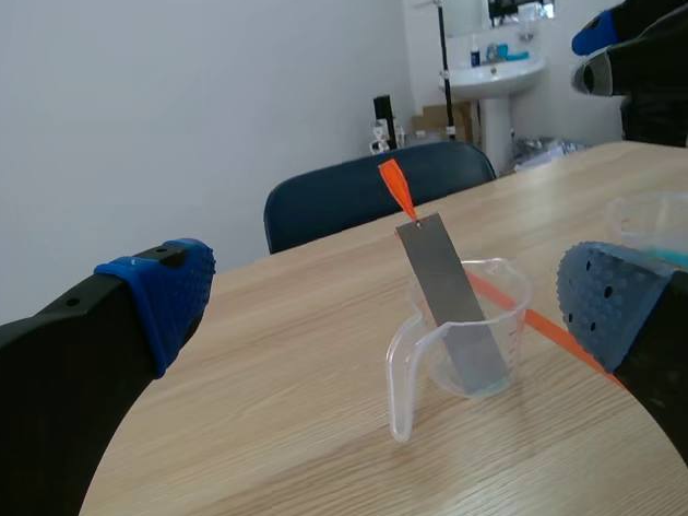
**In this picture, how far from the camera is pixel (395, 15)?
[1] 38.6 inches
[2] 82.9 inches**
[2] 82.9 inches

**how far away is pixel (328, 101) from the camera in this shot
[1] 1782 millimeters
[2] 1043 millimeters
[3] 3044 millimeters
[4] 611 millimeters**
[1] 1782 millimeters

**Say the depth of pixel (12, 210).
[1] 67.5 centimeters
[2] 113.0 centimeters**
[2] 113.0 centimeters

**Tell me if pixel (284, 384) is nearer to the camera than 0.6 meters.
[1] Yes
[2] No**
[1] Yes

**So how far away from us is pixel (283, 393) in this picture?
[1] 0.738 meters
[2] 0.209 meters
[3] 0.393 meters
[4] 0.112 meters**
[3] 0.393 meters

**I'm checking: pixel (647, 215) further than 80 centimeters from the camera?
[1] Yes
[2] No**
[2] No

